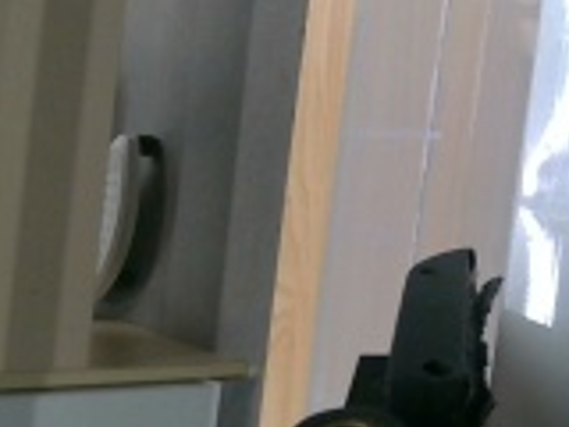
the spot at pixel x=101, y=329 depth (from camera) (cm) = 192.0
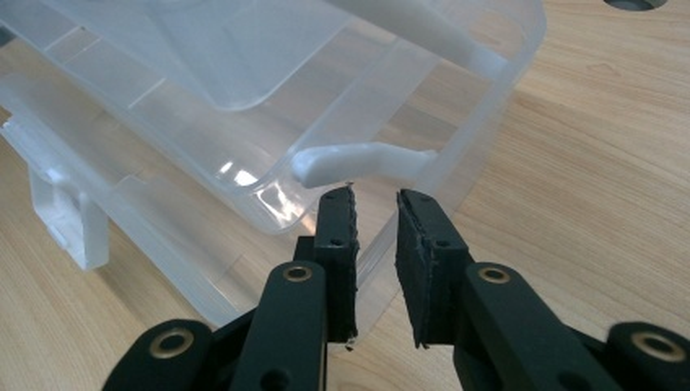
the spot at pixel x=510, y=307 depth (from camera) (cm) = 6.2
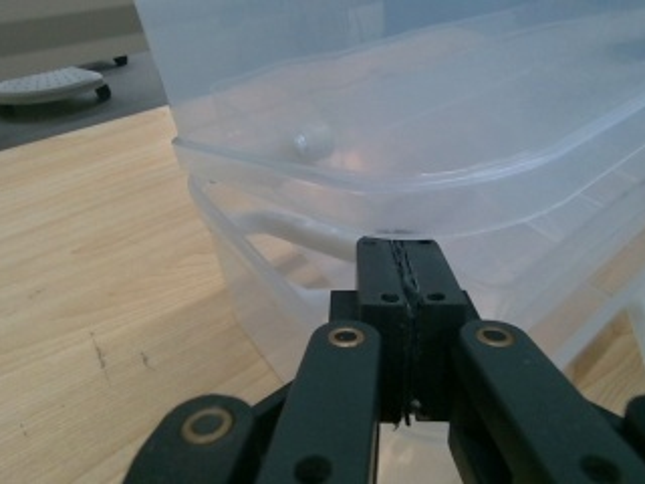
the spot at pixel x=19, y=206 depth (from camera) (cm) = 36.1
